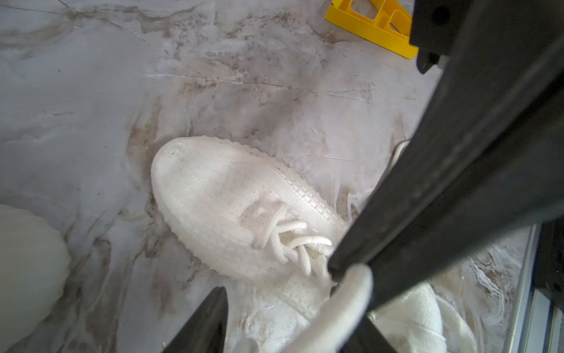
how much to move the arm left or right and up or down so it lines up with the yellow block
right by 0.12 m and up by 0.14 m
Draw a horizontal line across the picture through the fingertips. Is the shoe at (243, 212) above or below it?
above
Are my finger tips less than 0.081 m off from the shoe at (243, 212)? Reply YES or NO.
YES
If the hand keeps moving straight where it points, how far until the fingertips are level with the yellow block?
0.23 m
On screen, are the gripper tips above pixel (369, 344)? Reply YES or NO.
YES
